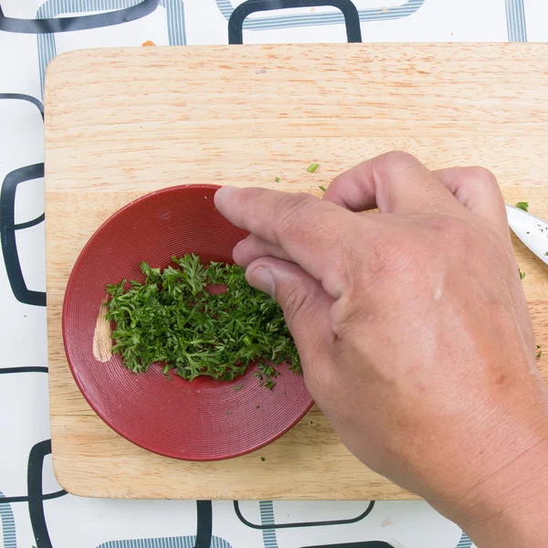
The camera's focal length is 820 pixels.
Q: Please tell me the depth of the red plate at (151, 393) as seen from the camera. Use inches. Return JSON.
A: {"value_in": 17.0}
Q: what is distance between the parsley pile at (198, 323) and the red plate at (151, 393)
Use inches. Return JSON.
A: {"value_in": 1.8}
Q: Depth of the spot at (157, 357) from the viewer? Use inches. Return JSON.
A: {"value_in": 16.9}
